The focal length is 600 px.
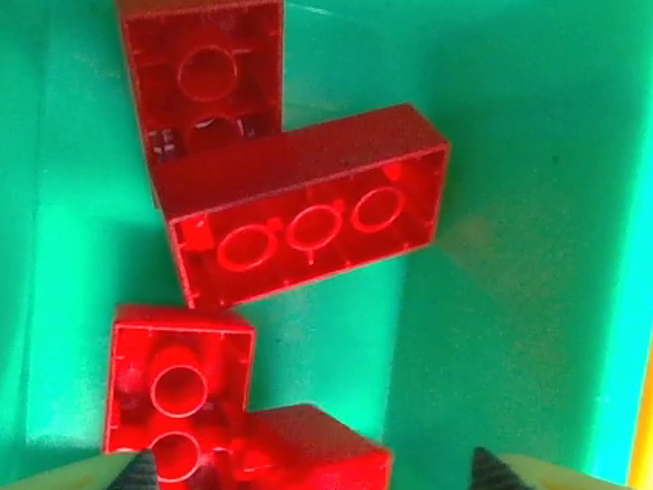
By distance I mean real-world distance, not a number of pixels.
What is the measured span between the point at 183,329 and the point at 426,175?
0.066 metres

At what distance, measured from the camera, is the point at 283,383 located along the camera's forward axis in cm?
16.6

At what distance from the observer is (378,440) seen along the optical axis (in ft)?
0.581

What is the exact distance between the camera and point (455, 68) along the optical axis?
0.154 m

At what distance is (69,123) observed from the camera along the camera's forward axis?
5.52 inches

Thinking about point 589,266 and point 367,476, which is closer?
point 589,266

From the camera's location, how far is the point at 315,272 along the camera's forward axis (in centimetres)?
13.7

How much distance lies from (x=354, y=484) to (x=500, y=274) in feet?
0.186

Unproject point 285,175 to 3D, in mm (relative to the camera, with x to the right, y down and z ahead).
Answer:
(-9, -14, 127)

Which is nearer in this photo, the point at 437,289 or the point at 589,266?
the point at 589,266

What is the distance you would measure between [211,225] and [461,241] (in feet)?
0.203

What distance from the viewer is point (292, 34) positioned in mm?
153

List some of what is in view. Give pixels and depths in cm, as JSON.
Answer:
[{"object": "green container", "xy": [506, 80], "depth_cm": 13.3}]

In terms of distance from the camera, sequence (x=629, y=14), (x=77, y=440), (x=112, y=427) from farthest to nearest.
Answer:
(x=77, y=440)
(x=112, y=427)
(x=629, y=14)

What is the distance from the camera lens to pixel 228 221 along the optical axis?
4.92 inches

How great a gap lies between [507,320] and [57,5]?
12.3 centimetres

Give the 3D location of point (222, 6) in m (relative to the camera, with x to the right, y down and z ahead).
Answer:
(-0.021, -0.047, 0.118)

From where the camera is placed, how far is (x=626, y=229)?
10.3cm
